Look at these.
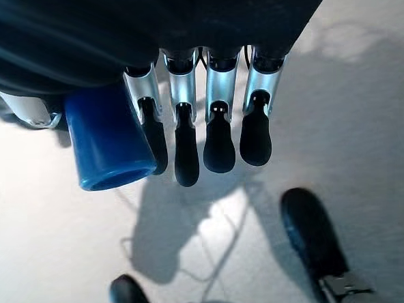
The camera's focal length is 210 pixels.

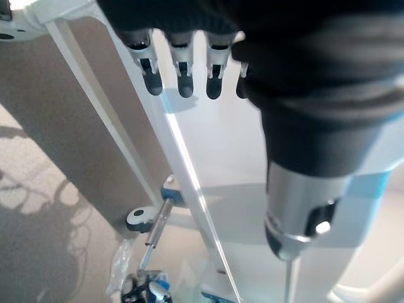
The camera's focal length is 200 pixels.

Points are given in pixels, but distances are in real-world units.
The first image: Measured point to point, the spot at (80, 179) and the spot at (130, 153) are 1.0 in apart.
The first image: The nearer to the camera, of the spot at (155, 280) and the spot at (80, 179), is the spot at (80, 179).
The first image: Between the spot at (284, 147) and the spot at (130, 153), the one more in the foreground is the spot at (130, 153).
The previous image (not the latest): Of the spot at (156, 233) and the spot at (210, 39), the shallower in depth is the spot at (210, 39).
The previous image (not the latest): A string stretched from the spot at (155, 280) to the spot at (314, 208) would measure 13.0 in.
